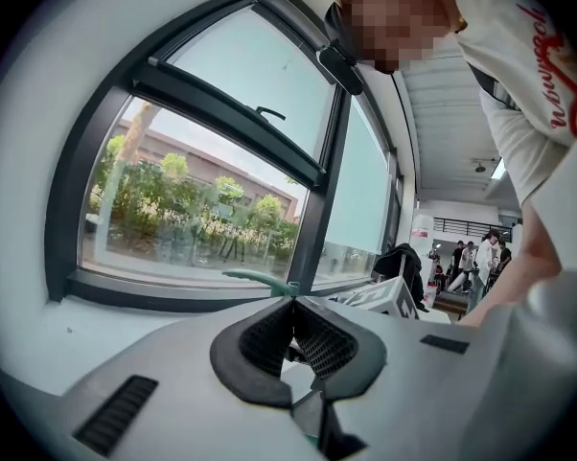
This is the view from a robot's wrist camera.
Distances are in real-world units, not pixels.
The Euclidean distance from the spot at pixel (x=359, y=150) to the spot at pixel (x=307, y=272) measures 42.2 in.
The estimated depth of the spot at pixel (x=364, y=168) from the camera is 44.7 in.
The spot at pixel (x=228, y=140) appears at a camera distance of 18.2 in.
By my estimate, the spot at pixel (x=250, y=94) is 16.5 in from the camera.
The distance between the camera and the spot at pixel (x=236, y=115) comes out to 15.7 in.
